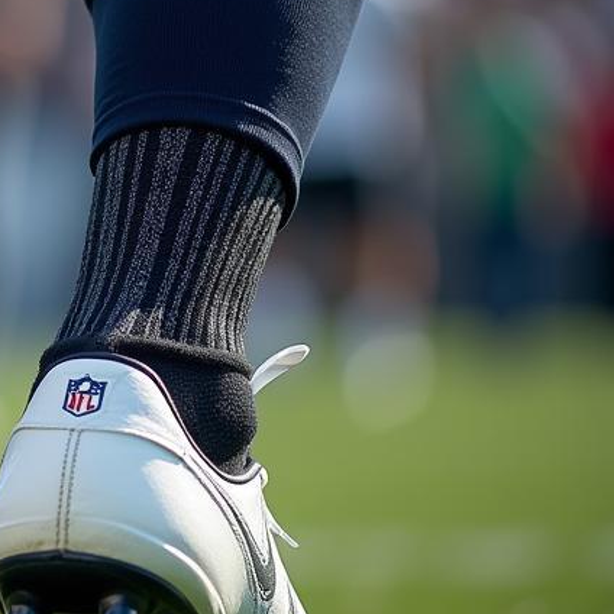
**Checking: how far is the white football cleat located at (160, 593) from my camera right now? I need it in m.**
1.089

**What is the distance between the camera and the black ribbed sock located at (178, 270)? I need it in m.**
1.149

**Please verify whether the lens is less than 2 meters from the spot at (76, 577).**
yep

**How far is the black ribbed sock located at (178, 270) away from the white football cleat located at (160, 593)? I need it in m.**
0.129

**For this image, determine the depth of the spot at (49, 513). I need it in m.**
1.095

**Based on this photo, what's the distance between the spot at (204, 548) and the spot at (49, 513)? I need it in m.**
0.058

